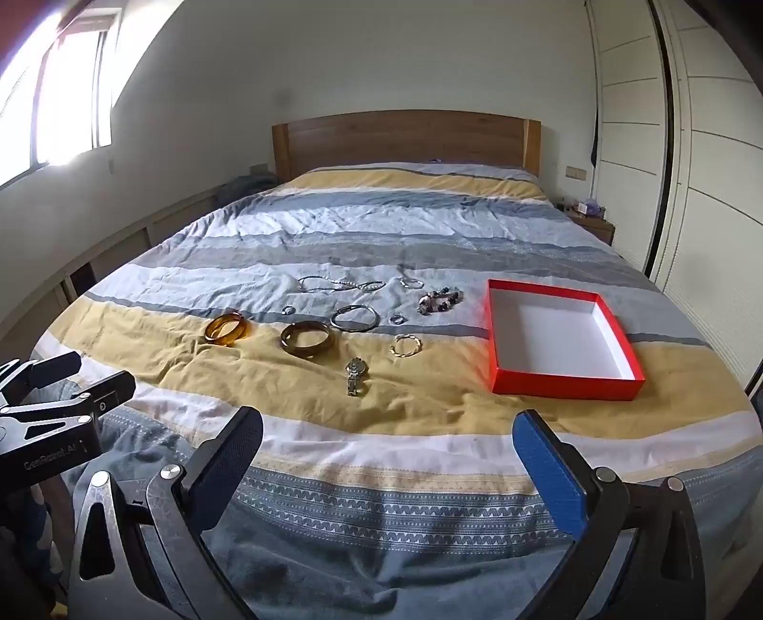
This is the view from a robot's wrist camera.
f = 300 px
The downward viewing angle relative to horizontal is 32°.
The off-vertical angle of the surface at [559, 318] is 86°.
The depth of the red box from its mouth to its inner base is 3.6 centimeters.
